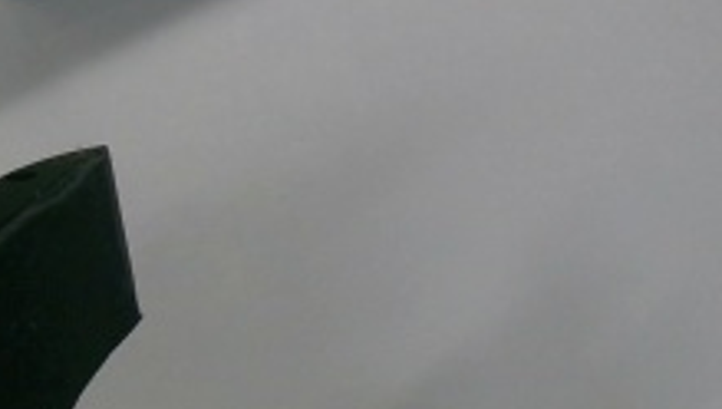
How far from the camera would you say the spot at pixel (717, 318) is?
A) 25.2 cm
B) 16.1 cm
B)

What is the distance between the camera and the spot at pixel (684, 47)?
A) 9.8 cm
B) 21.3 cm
B)

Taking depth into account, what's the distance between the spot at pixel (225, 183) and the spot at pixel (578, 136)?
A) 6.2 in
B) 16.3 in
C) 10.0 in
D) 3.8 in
D)

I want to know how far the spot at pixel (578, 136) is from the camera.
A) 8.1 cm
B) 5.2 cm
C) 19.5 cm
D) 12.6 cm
C)

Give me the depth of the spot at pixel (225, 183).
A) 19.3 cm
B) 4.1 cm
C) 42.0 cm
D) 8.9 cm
A)

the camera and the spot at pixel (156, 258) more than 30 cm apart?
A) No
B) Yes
A)

